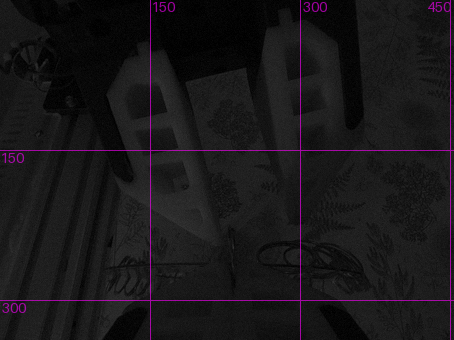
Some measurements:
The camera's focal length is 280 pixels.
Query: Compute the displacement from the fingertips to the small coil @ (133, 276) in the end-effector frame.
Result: 8.3 cm to the left, then 11.4 cm down, then 10.9 cm forward
